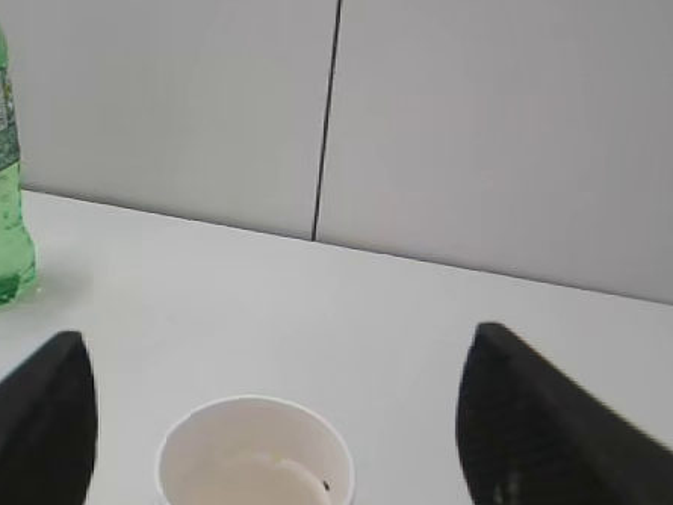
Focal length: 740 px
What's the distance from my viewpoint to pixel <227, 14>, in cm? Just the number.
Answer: 47.8
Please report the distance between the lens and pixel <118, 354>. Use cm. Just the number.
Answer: 41.9
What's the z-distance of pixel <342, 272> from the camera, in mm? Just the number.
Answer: 518
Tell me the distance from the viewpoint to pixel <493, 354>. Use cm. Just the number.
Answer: 11.1
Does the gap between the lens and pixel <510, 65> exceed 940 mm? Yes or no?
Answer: no
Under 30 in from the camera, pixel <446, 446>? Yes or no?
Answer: yes
